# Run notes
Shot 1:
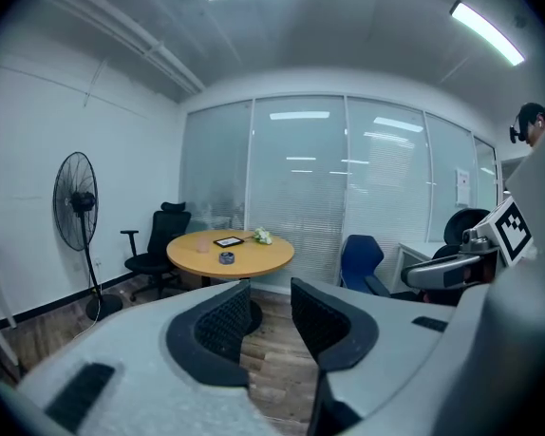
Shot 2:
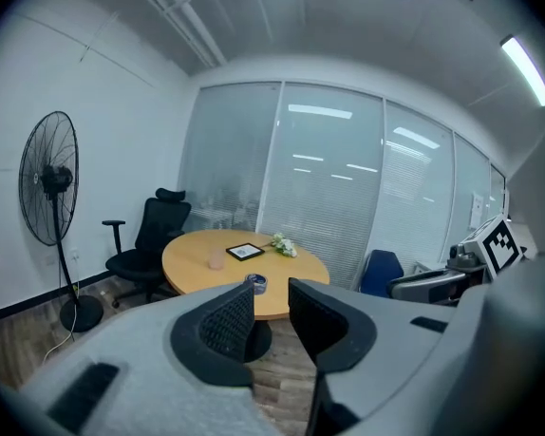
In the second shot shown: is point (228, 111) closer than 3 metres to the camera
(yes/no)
yes
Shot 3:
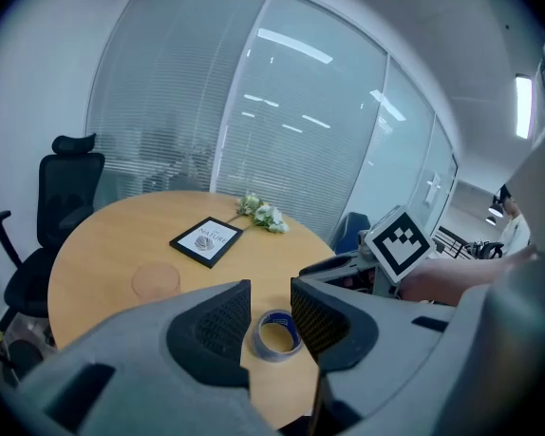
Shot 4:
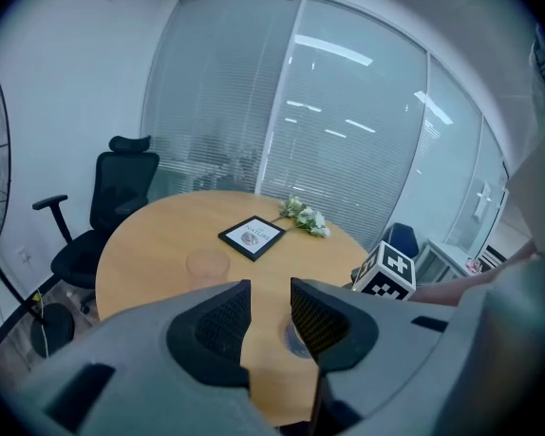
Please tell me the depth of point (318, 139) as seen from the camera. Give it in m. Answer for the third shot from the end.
That's 1.20 metres.
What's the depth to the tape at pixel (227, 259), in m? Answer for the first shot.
Depth: 0.76 metres.
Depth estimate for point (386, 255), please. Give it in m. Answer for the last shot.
Depth: 0.17 metres.
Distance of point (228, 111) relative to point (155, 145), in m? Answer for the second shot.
Best guess: 0.89 metres.
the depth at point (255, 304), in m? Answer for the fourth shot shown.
0.28 metres, roughly.
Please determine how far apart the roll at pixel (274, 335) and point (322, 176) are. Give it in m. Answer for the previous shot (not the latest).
approx 1.00 metres
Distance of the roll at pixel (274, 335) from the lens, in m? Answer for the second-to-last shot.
Roughly 0.25 metres from the viewpoint.
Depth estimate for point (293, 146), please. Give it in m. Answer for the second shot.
Approximately 1.25 metres.
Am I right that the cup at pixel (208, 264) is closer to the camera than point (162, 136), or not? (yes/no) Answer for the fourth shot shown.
yes
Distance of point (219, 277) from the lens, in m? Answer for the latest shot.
Approximately 0.23 metres.
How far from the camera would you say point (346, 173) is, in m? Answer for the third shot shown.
Looks like 1.04 metres.
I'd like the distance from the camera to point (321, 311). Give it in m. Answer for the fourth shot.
The camera is 0.07 metres from point (321, 311).
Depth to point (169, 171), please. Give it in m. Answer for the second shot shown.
Close to 1.42 metres.
